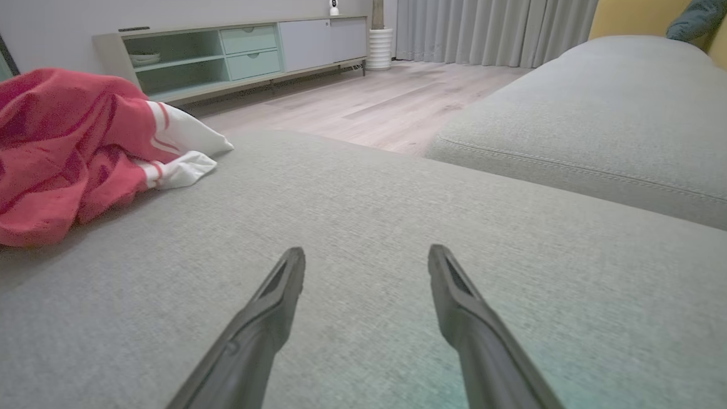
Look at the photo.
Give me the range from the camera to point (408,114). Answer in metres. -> about 1.856 m
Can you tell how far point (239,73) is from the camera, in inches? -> about 82.1 in
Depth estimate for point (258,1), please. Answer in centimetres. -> about 239.3 cm
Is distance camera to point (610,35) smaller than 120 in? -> yes
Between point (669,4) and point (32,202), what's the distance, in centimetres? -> about 273.8 cm
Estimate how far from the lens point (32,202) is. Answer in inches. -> about 7.7 in
